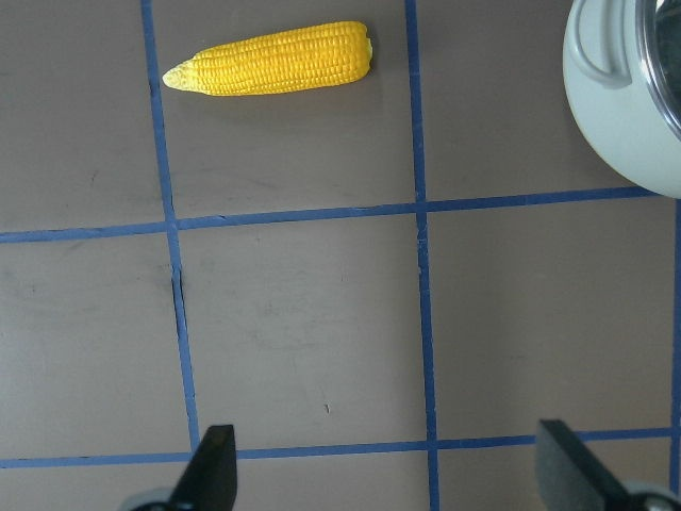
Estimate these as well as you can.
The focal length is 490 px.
State the distance between the gripper fingertips and the corn at (322, 55).
(A) 50.4cm (B) 116.1cm (C) 76.5cm (D) 33.3cm
(D)
Relative to my gripper, is the pot at (623, 43) on the left or the right?
(A) left (B) right
(B)
Please report the up or down distance, in the wrist camera image, between the gripper's pointing line and the pot at (623, 43).
(A) 18.2cm up (B) 18.2cm down
(A)
